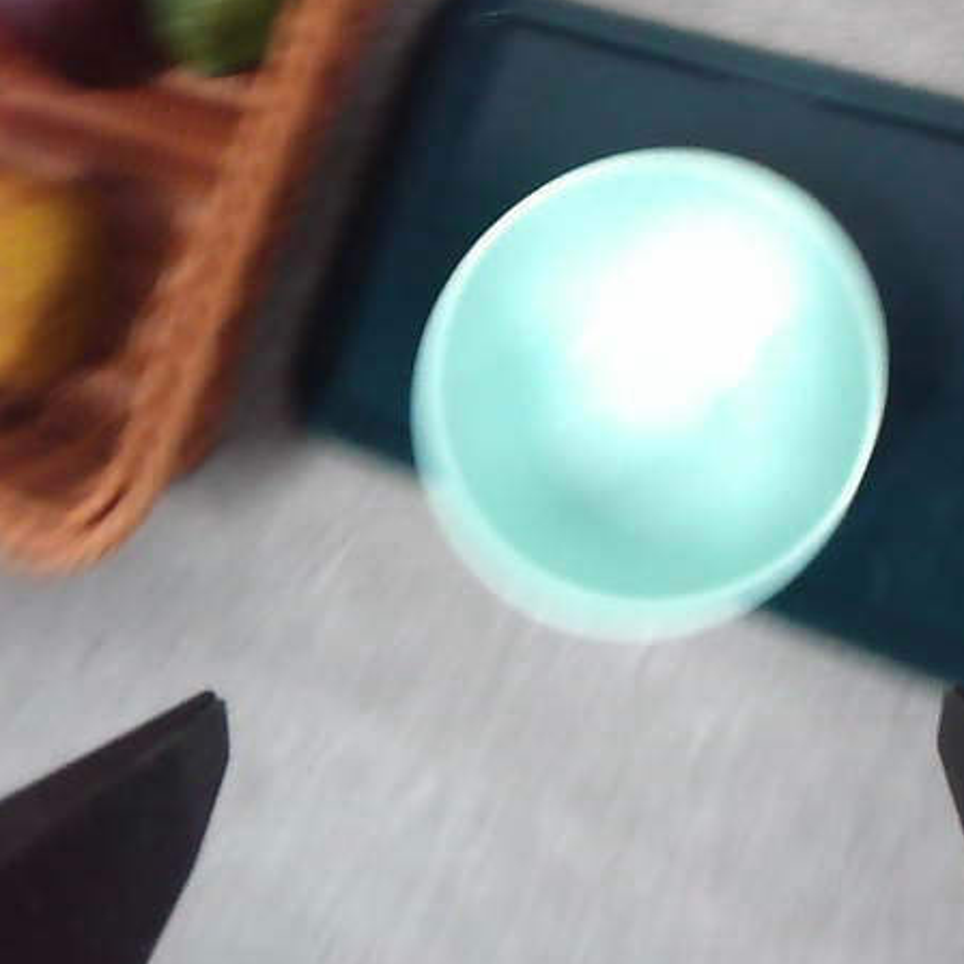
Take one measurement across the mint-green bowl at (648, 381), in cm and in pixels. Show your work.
Actual size: about 12.0 cm
Edge pixels: (431, 320), (866, 465)
Apparent size = sqrt((866 - 431)^2 + (465 - 320)^2) = 459 px
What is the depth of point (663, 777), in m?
0.297
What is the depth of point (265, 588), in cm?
33.1
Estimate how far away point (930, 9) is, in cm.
30.0
